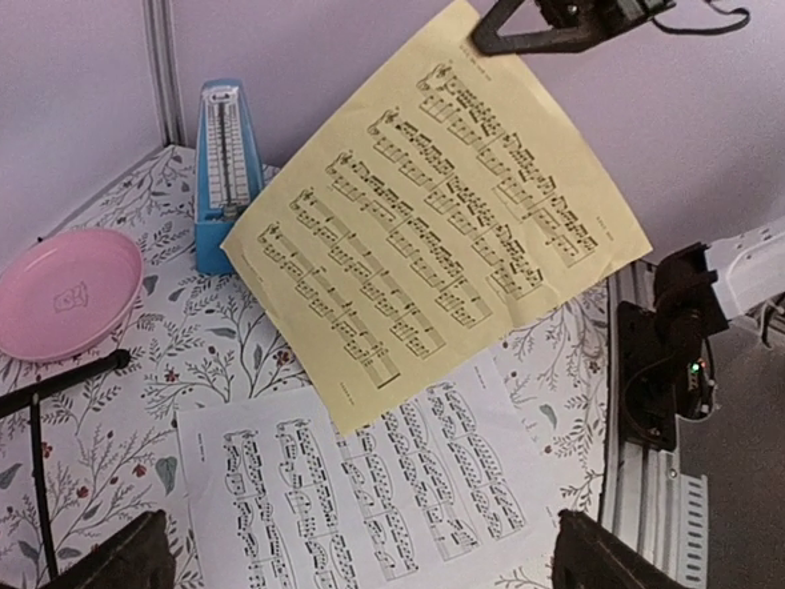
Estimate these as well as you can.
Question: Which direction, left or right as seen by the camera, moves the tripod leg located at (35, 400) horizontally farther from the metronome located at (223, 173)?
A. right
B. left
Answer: B

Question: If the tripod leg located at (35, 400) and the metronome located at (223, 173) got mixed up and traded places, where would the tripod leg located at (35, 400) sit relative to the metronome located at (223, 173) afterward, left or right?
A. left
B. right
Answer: B

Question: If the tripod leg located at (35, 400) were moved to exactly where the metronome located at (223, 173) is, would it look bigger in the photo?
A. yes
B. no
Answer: B

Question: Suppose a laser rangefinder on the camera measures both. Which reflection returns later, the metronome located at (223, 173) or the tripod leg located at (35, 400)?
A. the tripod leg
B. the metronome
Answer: B

